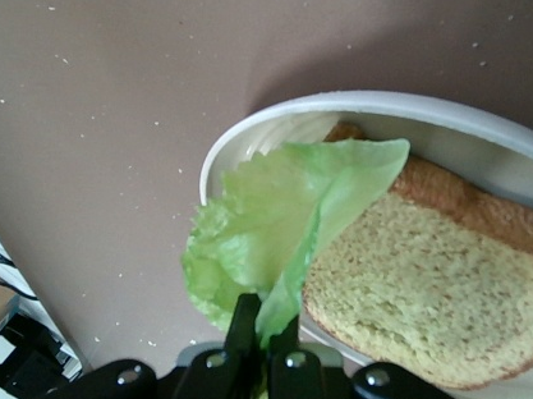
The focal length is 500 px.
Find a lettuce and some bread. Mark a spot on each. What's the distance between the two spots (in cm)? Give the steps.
Lettuce: pixel (290, 198), depth ≈ 15.2 cm
Bread: pixel (455, 283), depth ≈ 19.1 cm
Gap across the image ≈ 7.3 cm
Depth gap = 19.1 - 15.2 = 3.9 cm
Straight-line distance = √(gap across the image² + depth gap²) = √(7.3² + 3.9²) = 8.3 cm
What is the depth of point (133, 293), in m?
0.484
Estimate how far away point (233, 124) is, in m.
0.222
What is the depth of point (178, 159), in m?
0.265
